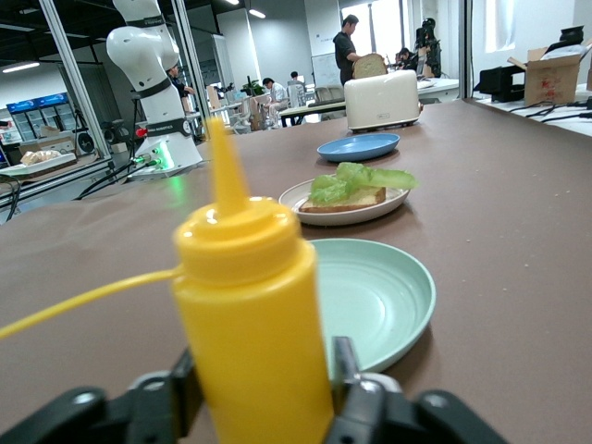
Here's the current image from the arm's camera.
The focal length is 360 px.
> So in this frame, is the plate at 376,291 off to the left or the right of the gripper?
Right
> Given the fingertips' 5 centimetres straight-line range, does the yellow squeeze bottle lie out of range?
Yes
> Is advancing the gripper 6.5 centimetres enough to take its fingertips past the plate at 376,291?
No
